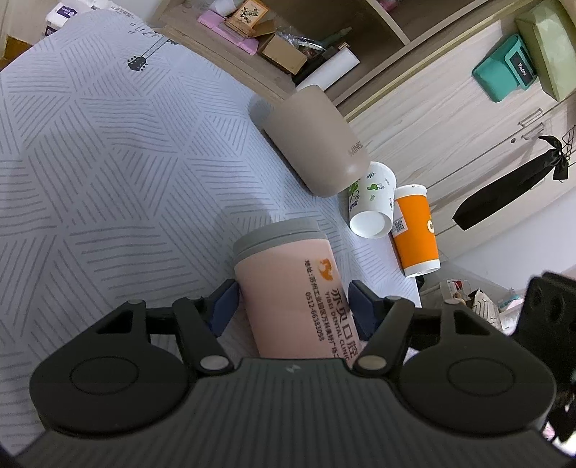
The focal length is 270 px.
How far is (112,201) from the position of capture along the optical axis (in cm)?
13.3

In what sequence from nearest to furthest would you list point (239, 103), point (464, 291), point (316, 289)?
point (316, 289), point (239, 103), point (464, 291)

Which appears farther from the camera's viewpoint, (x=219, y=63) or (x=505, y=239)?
(x=505, y=239)

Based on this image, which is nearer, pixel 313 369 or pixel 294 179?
pixel 313 369

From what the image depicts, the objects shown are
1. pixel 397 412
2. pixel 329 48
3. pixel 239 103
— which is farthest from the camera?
pixel 329 48

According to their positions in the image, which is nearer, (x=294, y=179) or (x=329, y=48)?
(x=294, y=179)

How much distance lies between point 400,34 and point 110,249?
64.6 centimetres

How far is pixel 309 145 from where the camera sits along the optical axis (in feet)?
0.828

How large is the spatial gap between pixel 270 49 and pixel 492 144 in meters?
0.693

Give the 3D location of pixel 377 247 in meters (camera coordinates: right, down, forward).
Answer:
(0.119, 0.033, 0.357)

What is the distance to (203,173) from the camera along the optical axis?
196 mm

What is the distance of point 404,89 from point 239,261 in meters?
0.567

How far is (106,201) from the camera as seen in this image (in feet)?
0.426

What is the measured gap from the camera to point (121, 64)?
17.2 cm

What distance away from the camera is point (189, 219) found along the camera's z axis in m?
0.169

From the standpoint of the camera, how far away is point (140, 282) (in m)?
0.127

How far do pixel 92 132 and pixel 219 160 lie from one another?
108 mm

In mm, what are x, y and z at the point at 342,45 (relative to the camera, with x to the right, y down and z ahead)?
(138, -479, 602)

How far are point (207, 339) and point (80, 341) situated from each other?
0.041 metres

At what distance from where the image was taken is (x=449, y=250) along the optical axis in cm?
121.4

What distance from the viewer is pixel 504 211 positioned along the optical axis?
0.940 metres

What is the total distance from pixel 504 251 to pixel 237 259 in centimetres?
148.6

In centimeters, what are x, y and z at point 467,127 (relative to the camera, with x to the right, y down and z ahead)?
(48.0, -25.9, 58.2)
